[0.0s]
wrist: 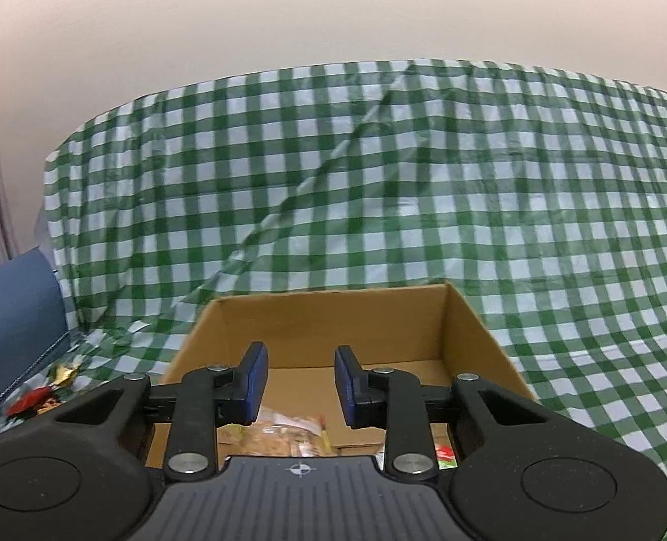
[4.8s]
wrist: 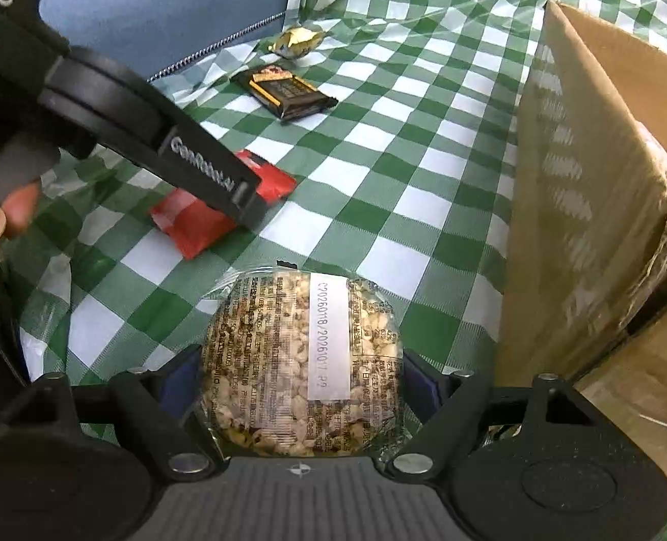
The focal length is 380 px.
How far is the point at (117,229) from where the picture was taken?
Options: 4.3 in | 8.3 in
8.3 in
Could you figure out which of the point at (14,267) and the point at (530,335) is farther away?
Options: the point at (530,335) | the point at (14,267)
the point at (14,267)
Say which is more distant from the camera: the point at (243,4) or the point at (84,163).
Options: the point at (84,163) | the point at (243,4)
the point at (243,4)
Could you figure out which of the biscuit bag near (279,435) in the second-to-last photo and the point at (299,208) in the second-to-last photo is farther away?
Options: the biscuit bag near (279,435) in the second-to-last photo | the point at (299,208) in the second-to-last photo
the point at (299,208) in the second-to-last photo
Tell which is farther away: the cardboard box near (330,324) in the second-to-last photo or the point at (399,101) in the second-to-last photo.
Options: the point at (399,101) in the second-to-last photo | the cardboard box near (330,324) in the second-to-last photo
the point at (399,101) in the second-to-last photo
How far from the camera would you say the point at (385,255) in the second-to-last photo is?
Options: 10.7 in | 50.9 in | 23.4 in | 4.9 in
23.4 in
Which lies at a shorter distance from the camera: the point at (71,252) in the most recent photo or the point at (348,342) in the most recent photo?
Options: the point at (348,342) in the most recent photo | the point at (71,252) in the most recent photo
the point at (348,342) in the most recent photo
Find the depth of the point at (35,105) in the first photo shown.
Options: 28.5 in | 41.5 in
28.5 in
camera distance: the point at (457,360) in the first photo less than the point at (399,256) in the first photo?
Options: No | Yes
Yes
